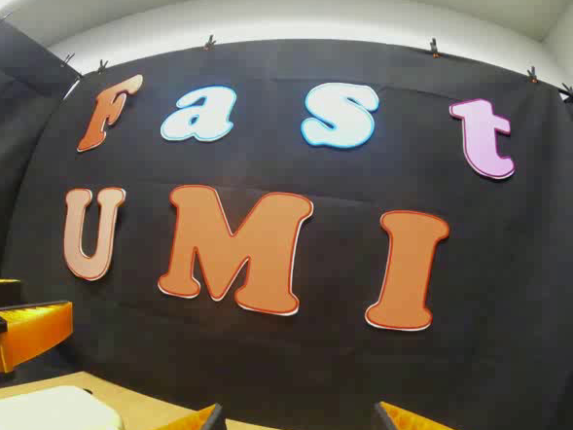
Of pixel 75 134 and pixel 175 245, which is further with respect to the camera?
pixel 75 134

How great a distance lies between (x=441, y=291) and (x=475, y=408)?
0.366 m

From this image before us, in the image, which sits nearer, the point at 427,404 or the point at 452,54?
the point at 427,404

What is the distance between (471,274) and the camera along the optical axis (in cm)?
60.0

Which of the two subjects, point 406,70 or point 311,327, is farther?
point 406,70

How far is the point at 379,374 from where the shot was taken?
1.928ft

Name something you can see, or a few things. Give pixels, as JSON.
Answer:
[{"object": "suitcase", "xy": [50, 422]}]

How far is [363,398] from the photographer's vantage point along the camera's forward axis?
0.585 metres

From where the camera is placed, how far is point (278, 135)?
0.744m

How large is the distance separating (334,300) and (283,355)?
7.23 inches

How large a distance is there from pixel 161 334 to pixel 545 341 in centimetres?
98.1

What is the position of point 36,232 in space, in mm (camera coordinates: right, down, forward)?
(-856, 12, 825)

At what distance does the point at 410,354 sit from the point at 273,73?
0.886 meters

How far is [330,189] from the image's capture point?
686mm

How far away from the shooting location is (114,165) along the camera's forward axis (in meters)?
0.816

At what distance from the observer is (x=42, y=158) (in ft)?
3.014

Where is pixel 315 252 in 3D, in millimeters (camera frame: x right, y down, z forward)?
(62, 89, 654)

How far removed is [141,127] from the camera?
83.7cm
